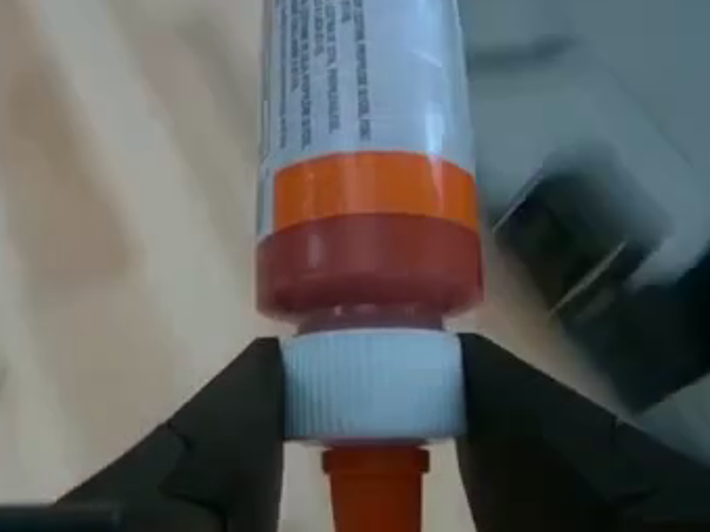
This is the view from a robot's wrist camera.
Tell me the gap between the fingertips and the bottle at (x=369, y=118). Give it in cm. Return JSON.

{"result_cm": 4.0}

